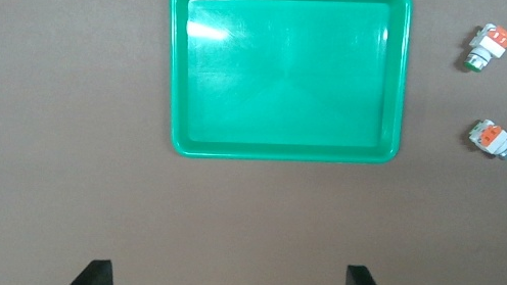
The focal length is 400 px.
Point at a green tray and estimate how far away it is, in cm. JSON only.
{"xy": [288, 72], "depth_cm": 58.9}
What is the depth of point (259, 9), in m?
0.573
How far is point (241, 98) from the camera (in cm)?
59.8
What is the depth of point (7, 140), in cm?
61.6
